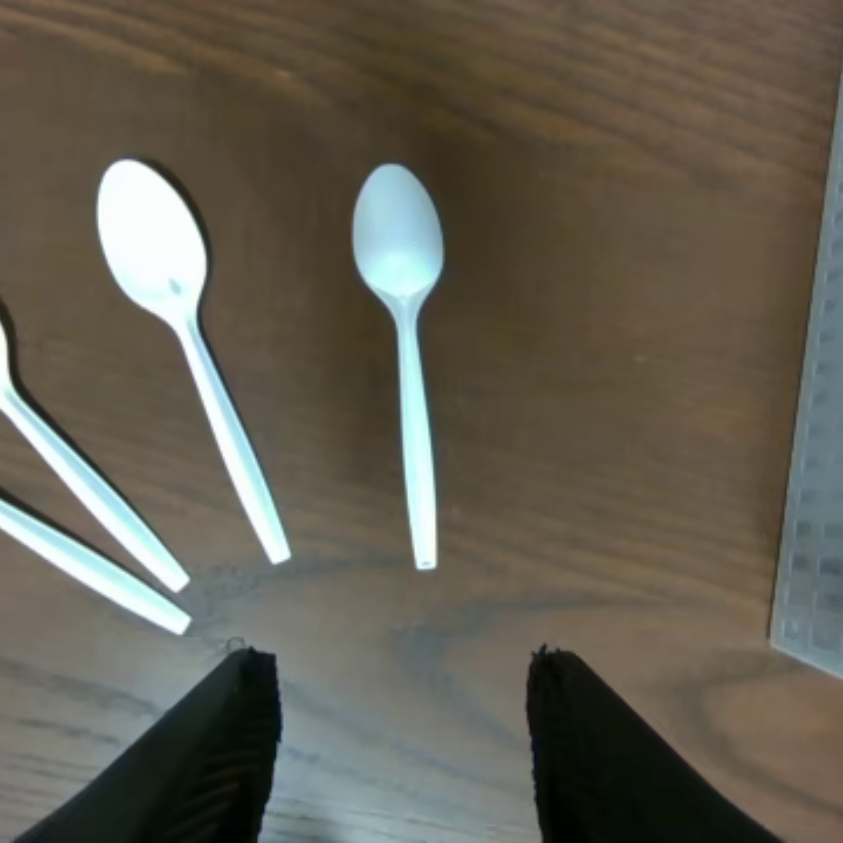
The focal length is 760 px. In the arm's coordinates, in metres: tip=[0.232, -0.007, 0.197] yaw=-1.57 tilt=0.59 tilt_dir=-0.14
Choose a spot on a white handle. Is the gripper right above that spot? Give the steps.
White handle: at (69, 553)
Spot straight below the gripper: (339, 575)
Gap right in the image ≈ -0.104 m
Gap up in the image ≈ 0.008 m
Image right, in the arm's axes = (cos(yaw), sin(yaw)) = (cos(-1.57), sin(-1.57)) = (0.001, -1.000)
Image up, in the arm's axes = (-sin(yaw), cos(yaw)) = (1.000, 0.001)
Move = gap right · image right + gap up · image up = -0.104 · (0.001, -1.000) + 0.008 · (1.000, 0.001) = (0.008, 0.104) m
Target = tip + move = (0.232, -0.007) + (0.008, 0.104) = (0.240, 0.097) m
Distance to move = √(0.008² + 0.104²) = 0.104 m
Lined up (within 0.02 m)? 0.104 ≥ 0.02, so no
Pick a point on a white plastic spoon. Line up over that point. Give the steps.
White plastic spoon: at (146, 223)
Spot straight below the gripper: (339, 575)
Gap right in the image ≈ -0.080 m
Gap up in the image ≈ 0.139 m
Image right, in the arm's axes = (cos(yaw), sin(yaw)) = (cos(-1.57), sin(-1.57)) = (0.001, -1.000)
Image up, in the arm's axes = (-sin(yaw), cos(yaw)) = (1.000, 0.001)
Move = gap right · image right + gap up · image up = -0.080 · (0.001, -1.000) + 0.139 · (1.000, 0.001) = (0.139, 0.080) m
Target = tip + move = (0.232, -0.007) + (0.139, 0.080) = (0.371, 0.073) m
Distance to move = √(0.139² + 0.080²) = 0.160 m
Lined up before the move (within 0.02 m)? 0.160 ≥ 0.02, so no
